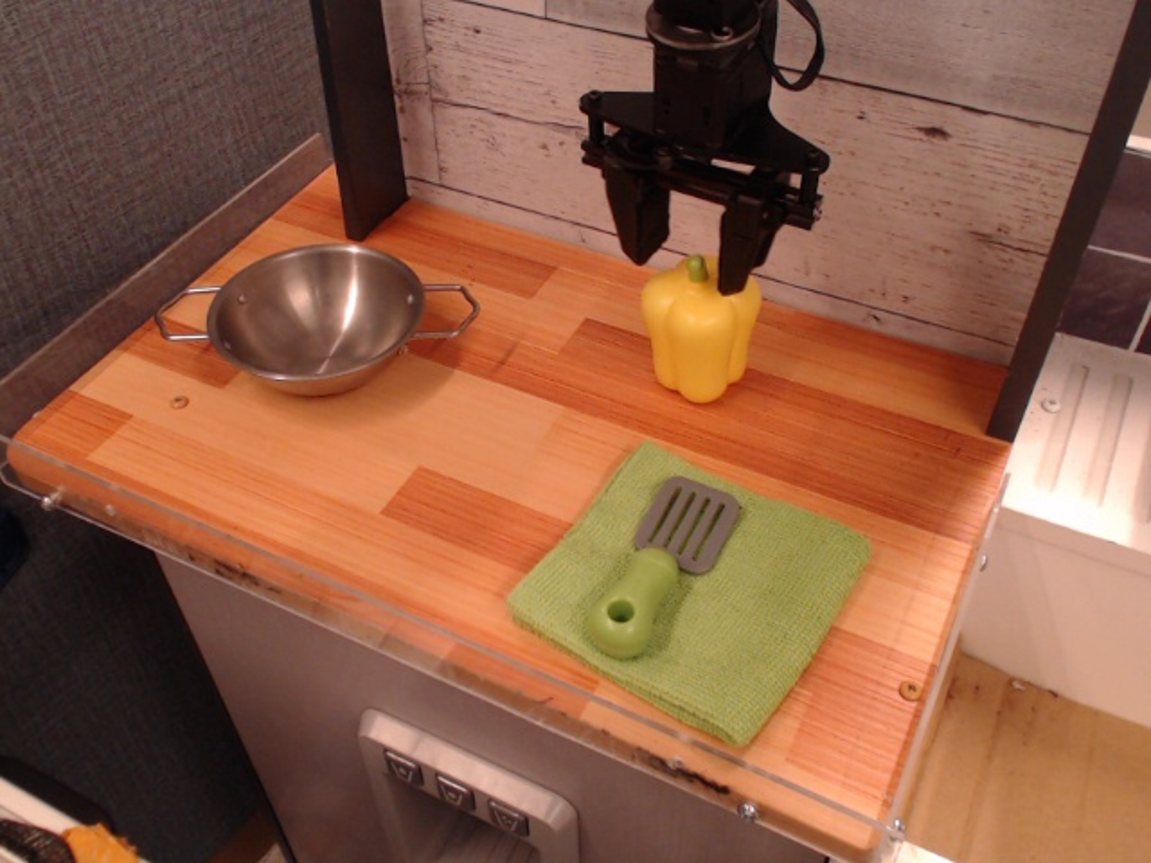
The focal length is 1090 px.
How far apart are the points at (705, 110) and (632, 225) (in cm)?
6.9
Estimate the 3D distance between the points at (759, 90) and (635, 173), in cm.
5.7
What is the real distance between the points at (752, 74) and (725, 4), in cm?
4.6
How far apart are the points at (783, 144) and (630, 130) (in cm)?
5.9
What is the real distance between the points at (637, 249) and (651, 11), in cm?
10.4
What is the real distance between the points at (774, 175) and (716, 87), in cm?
4.5
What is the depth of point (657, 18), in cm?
38.0
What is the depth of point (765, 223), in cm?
42.0
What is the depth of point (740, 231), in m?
0.423
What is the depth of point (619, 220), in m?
0.455
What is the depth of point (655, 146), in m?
0.442
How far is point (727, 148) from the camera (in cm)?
40.9
